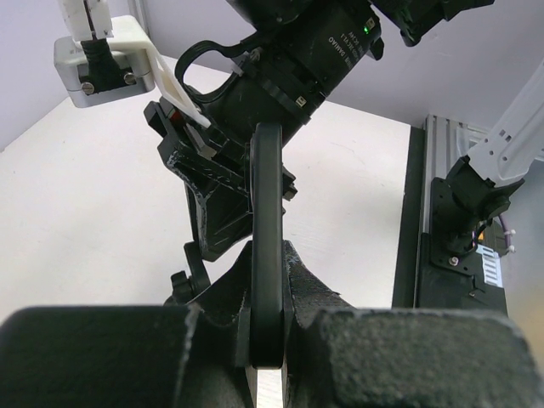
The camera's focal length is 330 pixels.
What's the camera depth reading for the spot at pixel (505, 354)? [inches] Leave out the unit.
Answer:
1.2
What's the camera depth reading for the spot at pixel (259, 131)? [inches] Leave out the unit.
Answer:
3.9
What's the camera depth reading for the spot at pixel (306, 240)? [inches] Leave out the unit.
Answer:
20.9
